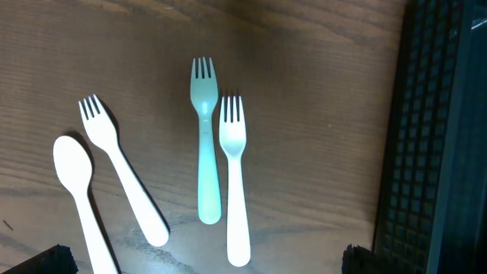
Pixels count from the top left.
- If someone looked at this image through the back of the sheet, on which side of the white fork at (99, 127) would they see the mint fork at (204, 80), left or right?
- left
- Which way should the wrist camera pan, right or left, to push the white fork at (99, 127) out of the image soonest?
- right
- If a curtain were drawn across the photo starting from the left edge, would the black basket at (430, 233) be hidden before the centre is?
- no
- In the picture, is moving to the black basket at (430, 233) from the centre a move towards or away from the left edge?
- away from
